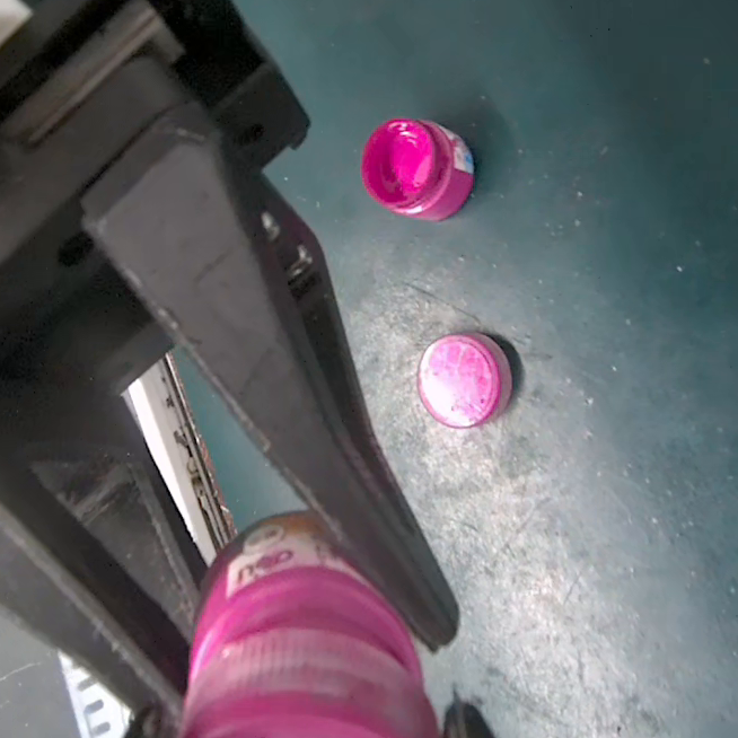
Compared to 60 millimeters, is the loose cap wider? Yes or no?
no

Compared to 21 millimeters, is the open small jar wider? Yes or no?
yes

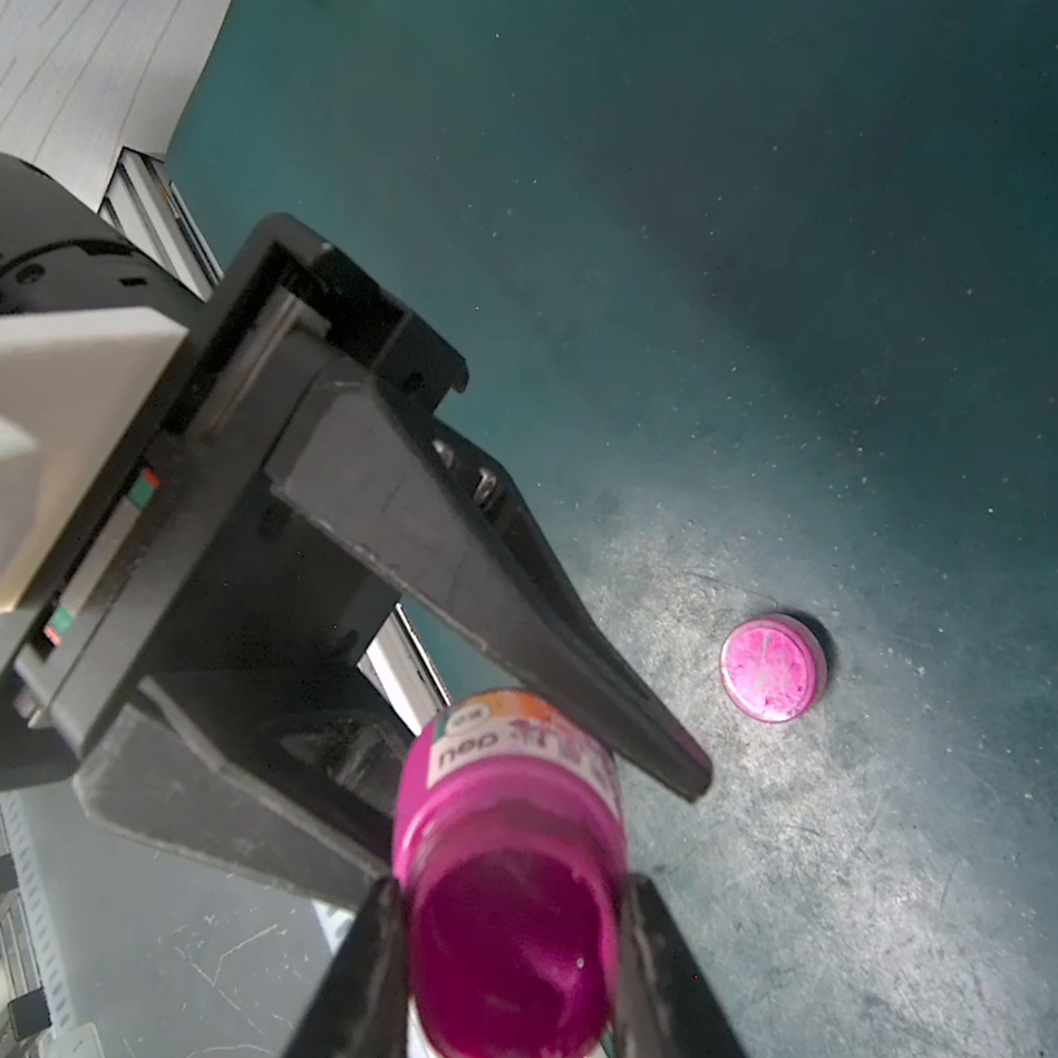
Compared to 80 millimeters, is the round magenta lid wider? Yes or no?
no

